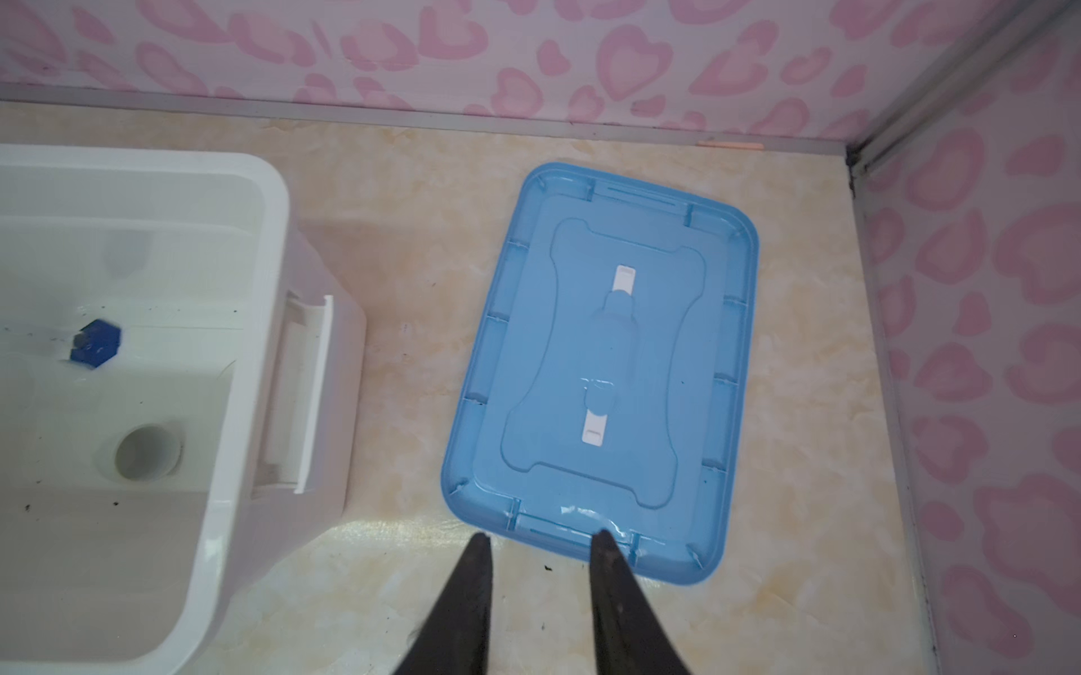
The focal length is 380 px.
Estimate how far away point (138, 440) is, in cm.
33.1
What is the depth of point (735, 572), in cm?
32.2
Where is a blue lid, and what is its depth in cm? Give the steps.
Position in the image: (594, 434)
Edge pixels: (570, 556), (663, 187)
Span in pixels = sqrt((663 - 570)^2 + (556 - 187)^2) = 381 px
True span: about 34.2 cm
Distance = focal length * true span / span in pixels = 380 * 34.2 / 381 = 34.1 cm
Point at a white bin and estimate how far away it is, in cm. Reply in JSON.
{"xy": [155, 242], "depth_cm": 26.8}
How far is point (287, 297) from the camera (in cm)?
20.1
